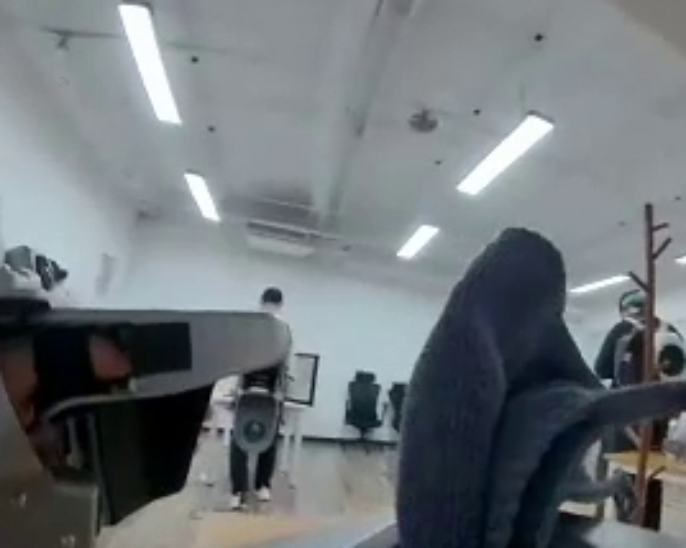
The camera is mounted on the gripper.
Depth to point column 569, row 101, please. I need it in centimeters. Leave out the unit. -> 296.9
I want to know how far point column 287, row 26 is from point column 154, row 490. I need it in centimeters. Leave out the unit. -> 327.1
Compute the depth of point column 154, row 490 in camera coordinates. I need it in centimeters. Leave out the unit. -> 18.0
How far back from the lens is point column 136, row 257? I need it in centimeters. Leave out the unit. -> 560.0
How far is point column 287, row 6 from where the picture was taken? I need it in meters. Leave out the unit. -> 2.611
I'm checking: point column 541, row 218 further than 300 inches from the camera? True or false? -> false
